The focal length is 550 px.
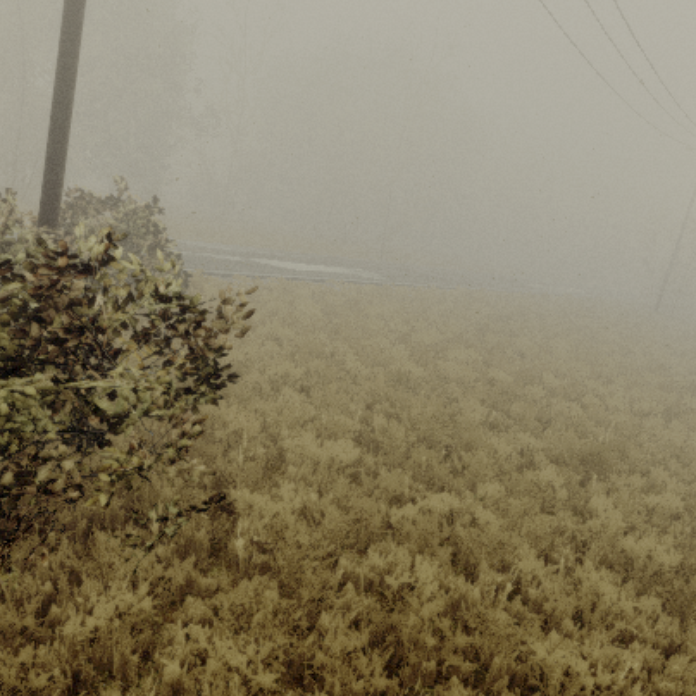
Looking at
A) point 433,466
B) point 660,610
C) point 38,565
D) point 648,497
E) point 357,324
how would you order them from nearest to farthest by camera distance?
1. point 38,565
2. point 660,610
3. point 433,466
4. point 648,497
5. point 357,324

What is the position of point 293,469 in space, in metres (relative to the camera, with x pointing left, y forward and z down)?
(0.65, 6.99, 1.53)

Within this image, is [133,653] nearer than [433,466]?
Yes

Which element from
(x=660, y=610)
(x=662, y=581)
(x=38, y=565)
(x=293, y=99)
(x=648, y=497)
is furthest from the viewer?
(x=293, y=99)

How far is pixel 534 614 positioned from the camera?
17.0 feet

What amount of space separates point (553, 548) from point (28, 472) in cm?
583

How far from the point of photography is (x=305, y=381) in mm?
10275

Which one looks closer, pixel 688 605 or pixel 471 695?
pixel 471 695

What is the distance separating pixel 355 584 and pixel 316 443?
207 centimetres

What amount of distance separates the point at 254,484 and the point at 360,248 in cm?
3355

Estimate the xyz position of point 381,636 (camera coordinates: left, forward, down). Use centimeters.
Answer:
(-32, 481, 256)

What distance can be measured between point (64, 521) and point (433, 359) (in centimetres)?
898

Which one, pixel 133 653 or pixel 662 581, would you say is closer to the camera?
pixel 133 653

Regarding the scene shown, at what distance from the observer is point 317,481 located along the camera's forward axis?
6840 mm

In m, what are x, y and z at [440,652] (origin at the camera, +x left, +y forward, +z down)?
(-0.80, 4.56, 2.58)

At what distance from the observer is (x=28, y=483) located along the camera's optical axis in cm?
431

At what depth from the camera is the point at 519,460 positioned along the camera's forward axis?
352 inches

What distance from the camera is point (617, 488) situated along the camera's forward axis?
859 cm

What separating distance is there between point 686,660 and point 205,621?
419 centimetres

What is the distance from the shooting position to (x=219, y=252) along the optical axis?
24.1m

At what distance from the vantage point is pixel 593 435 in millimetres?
10111

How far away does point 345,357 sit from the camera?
12.2m
